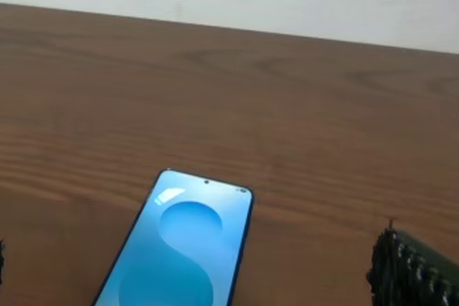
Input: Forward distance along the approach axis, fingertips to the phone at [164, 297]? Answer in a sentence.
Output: The forward distance from the fingertips along the approach axis to the phone at [164, 297] is 110 mm.
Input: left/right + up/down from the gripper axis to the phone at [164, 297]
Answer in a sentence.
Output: The in-plane displacement from the gripper axis to the phone at [164, 297] amounts to 14 mm to the left and 148 mm down.
